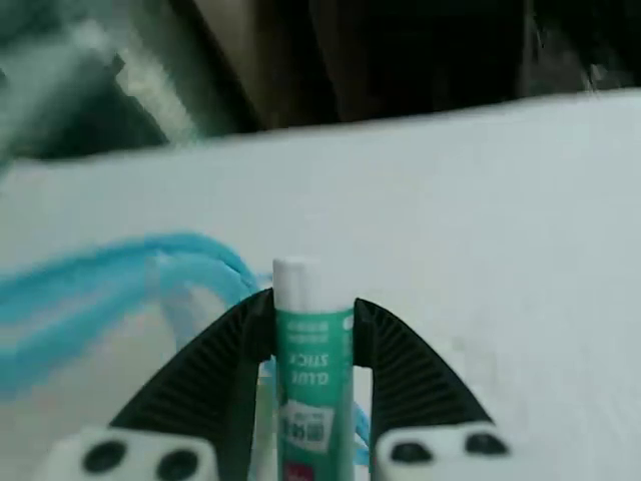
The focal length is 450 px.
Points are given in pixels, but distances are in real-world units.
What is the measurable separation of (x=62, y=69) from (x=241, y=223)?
666mm

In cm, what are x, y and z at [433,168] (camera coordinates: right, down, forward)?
(10.3, -7.2, 45.0)

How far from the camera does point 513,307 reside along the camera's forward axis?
335mm

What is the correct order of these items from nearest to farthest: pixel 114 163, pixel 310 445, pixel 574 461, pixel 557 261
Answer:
pixel 310 445 < pixel 574 461 < pixel 557 261 < pixel 114 163

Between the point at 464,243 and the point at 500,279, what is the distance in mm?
46

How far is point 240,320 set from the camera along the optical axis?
11.8 cm

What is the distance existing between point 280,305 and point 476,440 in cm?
6.4

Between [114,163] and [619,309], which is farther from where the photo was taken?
[114,163]

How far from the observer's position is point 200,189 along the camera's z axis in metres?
0.532

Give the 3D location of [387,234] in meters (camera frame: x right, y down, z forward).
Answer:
(0.053, -0.005, 0.414)

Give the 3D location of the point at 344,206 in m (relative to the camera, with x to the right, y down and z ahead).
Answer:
(0.014, -0.034, 0.451)

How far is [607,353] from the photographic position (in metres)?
0.296

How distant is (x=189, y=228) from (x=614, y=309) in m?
0.398

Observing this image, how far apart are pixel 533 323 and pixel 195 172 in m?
0.413

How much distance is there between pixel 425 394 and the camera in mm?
91

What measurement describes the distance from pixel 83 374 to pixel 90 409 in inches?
1.55

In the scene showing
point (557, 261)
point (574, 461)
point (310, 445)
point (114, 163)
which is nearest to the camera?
point (310, 445)

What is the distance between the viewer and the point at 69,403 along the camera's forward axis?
0.391m

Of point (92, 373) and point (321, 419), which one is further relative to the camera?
point (92, 373)

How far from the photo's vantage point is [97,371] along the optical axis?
405 millimetres

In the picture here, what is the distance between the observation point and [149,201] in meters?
0.544

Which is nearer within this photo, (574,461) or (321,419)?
(321,419)

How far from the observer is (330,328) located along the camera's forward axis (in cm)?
12.3
